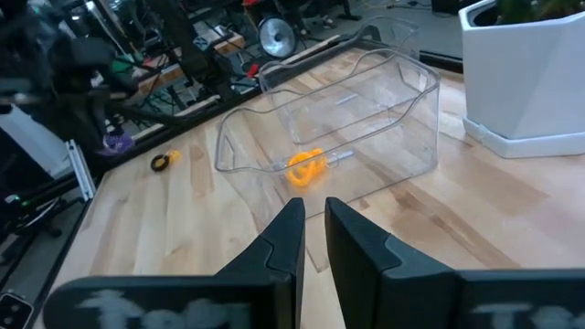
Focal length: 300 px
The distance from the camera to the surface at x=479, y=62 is 28.5 cm.
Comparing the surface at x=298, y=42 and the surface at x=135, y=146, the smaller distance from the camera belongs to the surface at x=135, y=146.
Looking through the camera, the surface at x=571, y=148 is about 28.7 cm away.
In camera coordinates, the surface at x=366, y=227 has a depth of 8.1 cm.
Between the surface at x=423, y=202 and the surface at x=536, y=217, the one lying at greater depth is the surface at x=423, y=202.
